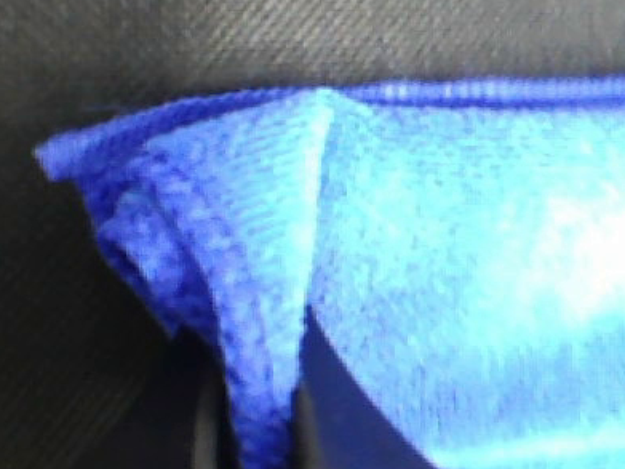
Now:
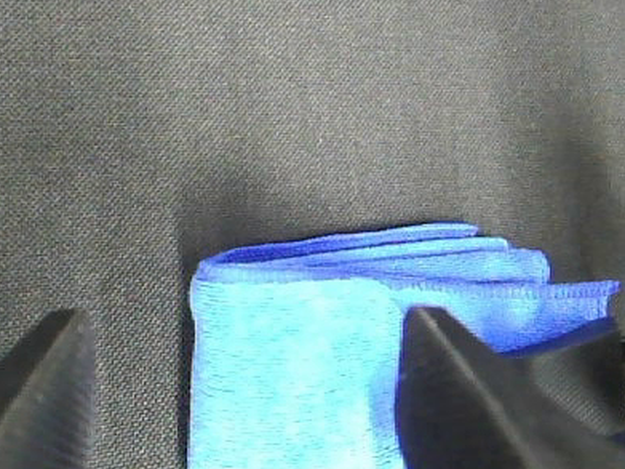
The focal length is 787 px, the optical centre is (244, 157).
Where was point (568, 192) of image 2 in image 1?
out of view
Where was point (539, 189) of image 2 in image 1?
out of view
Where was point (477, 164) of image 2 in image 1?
out of view
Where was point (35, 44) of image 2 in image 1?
out of view
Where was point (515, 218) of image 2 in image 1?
out of view
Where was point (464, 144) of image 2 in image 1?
out of view
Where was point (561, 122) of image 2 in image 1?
out of view
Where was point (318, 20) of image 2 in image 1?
out of view
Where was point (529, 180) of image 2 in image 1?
out of view
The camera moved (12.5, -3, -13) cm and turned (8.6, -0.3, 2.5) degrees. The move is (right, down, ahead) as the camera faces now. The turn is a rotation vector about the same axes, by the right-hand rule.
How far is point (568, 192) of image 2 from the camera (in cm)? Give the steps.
In image 1: out of view, so can't triangulate
Depth ≈ 35.5 cm
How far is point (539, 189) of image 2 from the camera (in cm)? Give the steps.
In image 1: out of view, so can't triangulate
Depth ≈ 34.9 cm
